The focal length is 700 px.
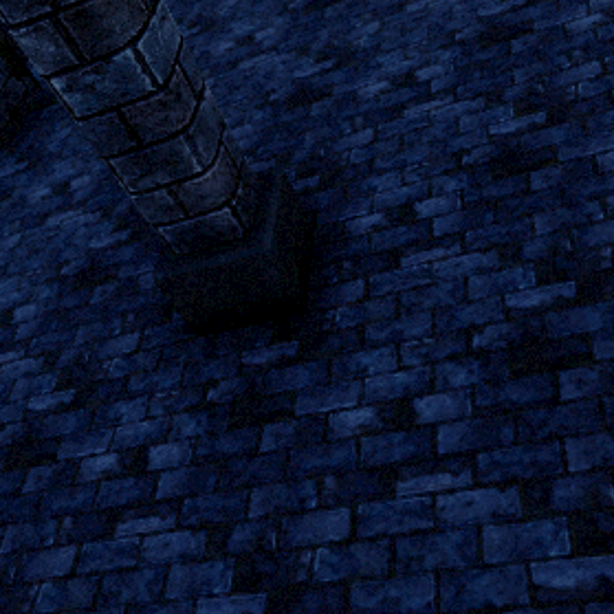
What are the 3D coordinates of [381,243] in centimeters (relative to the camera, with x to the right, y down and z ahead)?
(46, -34, 431)

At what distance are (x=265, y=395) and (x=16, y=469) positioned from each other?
160cm

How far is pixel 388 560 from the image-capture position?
2812mm

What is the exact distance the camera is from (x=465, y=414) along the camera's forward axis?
3188 mm

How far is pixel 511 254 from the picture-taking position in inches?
150

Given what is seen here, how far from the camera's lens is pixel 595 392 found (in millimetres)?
2988

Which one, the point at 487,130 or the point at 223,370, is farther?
the point at 487,130

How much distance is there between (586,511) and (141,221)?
13.2 feet

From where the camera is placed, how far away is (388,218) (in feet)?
14.6

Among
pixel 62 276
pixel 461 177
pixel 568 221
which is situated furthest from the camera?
pixel 62 276

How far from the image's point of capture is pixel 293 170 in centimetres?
525

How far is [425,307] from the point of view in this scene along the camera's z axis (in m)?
3.79

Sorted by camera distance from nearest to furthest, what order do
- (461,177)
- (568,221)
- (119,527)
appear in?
(119,527)
(568,221)
(461,177)

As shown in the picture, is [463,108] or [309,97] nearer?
[463,108]

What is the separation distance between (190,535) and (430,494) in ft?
3.95

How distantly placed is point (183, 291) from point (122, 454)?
96 centimetres

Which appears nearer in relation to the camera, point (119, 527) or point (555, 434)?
point (555, 434)

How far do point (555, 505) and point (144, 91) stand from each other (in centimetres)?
251

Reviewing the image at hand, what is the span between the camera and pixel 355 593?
9.07 ft

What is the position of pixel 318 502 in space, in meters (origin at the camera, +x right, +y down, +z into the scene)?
(0.05, 0.92, 3.17)

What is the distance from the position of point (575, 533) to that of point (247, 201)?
7.90 feet

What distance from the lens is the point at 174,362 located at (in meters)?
4.31

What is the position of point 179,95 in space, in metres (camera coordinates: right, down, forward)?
(-0.55, -0.90, 3.54)
